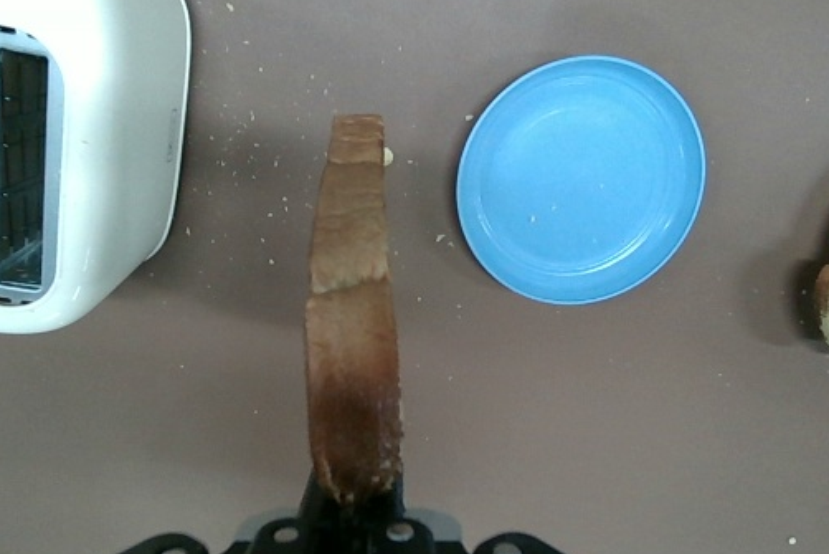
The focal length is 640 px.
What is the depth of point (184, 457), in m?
0.575
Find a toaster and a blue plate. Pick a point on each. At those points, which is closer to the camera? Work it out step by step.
Toaster: at (27, 43), depth ≈ 31.7 cm
Blue plate: at (582, 167), depth ≈ 51.3 cm
Comparison: 31.7 < 51.3
Closer: toaster
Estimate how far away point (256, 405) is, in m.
0.565
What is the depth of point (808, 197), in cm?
54.2
